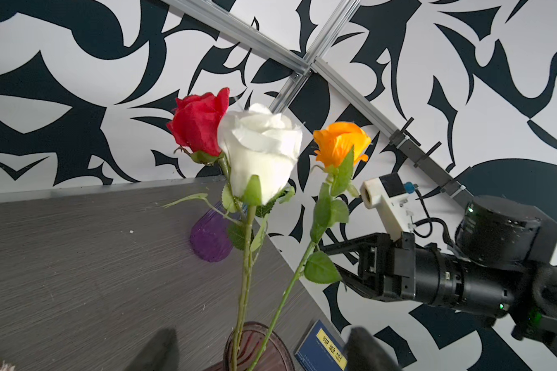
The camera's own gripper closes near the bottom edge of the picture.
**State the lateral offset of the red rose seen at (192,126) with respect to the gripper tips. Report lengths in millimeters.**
Estimate: 54 mm to the left.

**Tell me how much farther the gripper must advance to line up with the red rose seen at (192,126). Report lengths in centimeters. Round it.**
Approximately 17 cm.

